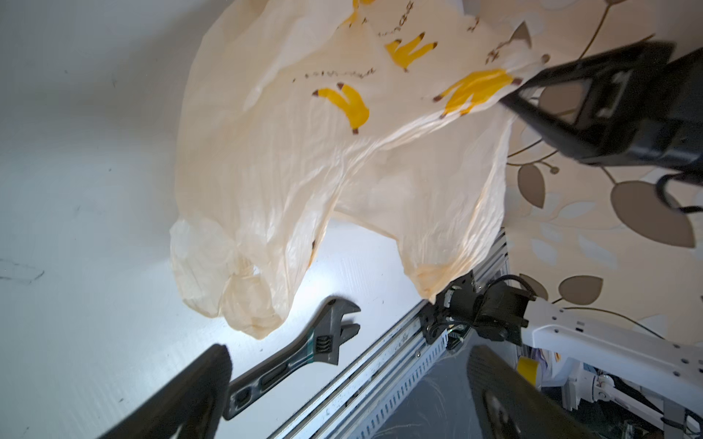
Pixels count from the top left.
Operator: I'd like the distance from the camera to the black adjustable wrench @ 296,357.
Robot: Approximately 30.9 centimetres.
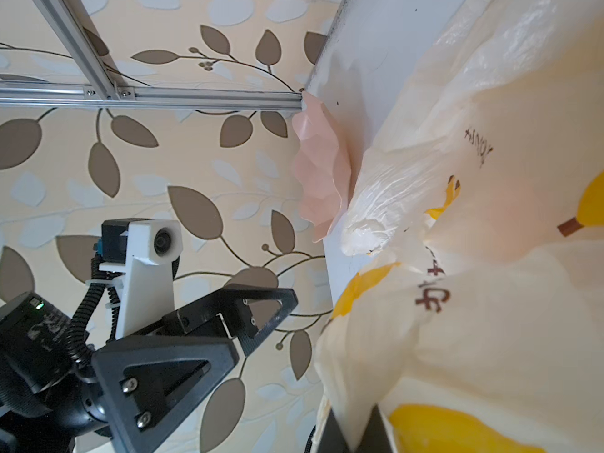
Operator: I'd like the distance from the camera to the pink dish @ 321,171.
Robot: Approximately 58.9 centimetres.
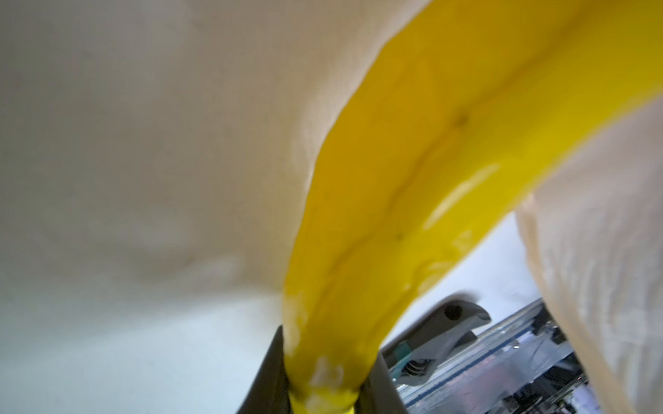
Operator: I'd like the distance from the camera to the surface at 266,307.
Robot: Approximately 10.8 centimetres.
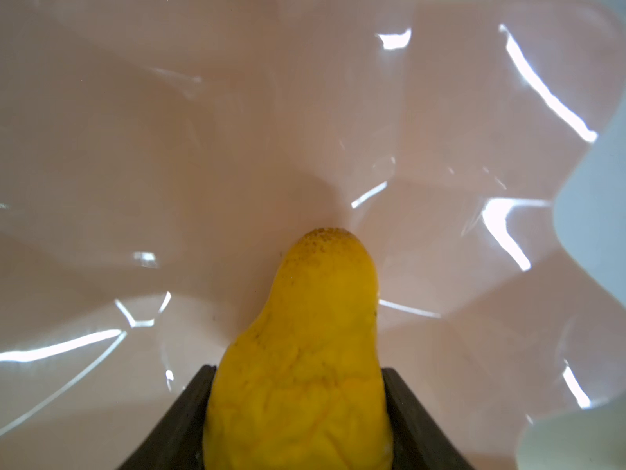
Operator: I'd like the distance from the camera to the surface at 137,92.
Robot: Approximately 7.1 centimetres.
